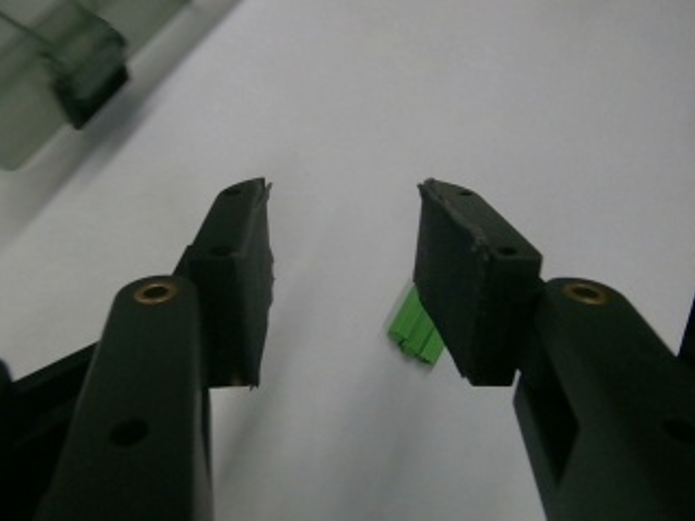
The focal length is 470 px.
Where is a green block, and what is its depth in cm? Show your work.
Pixel: (413, 331)
Edge pixels: (400, 308), (430, 365)
Size in the image = √((430 - 400)² + (365 - 308)²) = 64 px
Physical size ≈ 2.1 cm
Depth = focal length × physical size / size in the image = 470 × 2.1 / 64 = 15.4 cm
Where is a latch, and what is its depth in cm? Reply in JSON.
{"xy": [90, 87], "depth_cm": 14.3}
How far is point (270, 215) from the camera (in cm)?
16.4
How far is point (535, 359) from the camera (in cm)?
8.0
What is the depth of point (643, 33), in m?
0.230
